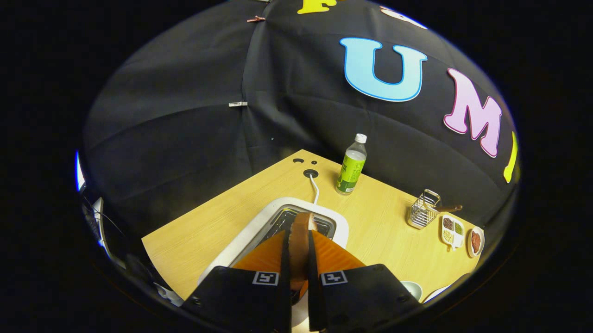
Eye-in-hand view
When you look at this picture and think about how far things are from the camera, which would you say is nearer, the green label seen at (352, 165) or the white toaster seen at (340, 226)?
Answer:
The white toaster
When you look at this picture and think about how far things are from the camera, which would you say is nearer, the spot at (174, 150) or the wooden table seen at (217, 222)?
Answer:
The wooden table seen at (217, 222)
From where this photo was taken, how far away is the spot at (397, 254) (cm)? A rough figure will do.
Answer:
28 cm
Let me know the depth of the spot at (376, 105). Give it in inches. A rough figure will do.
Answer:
19 in
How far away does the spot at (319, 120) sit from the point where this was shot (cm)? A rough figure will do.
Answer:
65 cm
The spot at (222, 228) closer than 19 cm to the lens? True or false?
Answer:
False
